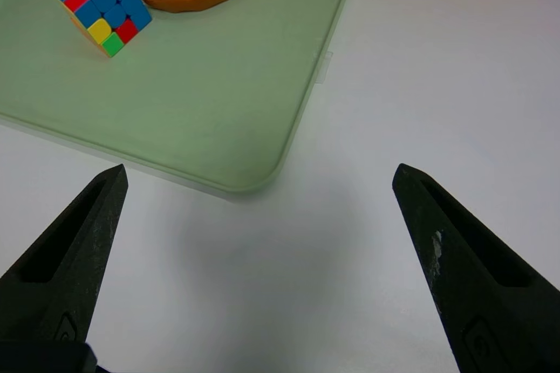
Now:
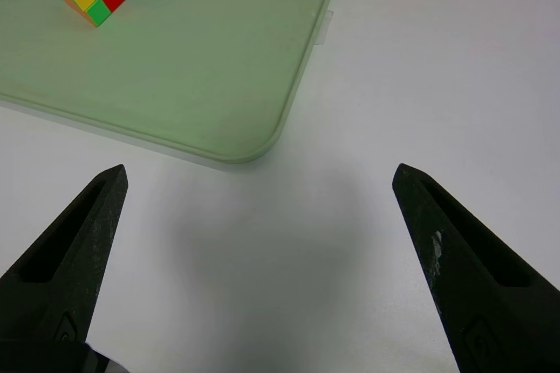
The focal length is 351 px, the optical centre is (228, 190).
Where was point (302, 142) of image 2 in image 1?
[303, 175]
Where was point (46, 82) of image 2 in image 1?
[61, 109]
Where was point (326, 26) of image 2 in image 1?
[326, 65]
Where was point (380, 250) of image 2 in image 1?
[374, 279]
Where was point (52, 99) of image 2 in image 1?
[66, 125]
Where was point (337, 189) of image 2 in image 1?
[335, 220]
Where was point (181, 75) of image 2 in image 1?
[190, 106]
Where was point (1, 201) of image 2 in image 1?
[15, 222]
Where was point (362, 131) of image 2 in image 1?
[359, 166]
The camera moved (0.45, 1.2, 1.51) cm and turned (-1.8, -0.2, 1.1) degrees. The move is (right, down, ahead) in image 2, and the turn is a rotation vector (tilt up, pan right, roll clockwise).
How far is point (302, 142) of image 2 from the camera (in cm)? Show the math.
Same point in image 1: (303, 175)
Lens distortion: small
With the camera's turn undone = (303, 175) rotated by (1.8, 0.2, -1.1) degrees = (304, 162)
Shift in y = 162 − 142 = 20 px
Pixels from centre = 162 − 190 = -28 px
Depth = (focal length × move down − pixels from centre × move ahead) / shift = (351 × 1.2 − (-28) × 1.51) / 20 = (421.2 − (-42.28)) / 20 = 463.48 / 20 = 23.2 cm
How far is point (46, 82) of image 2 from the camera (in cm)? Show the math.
Same point in image 1: (61, 109)
Lens distortion: small
With the camera's turn undone = (61, 109) rotated by (1.8, 0.2, -1.1) degrees = (60, 101)
Shift in y = 101 − 82 = 19 px
Pixels from centre = 101 − 190 = -89 px
Depth = (focal length × move down − pixels from centre × move ahead) / shift = (351 × 1.2 − (-89) × 1.51) / 19 = (421.2 − (-134.39)) / 19 = 555.59 / 19 = 29.2 cm
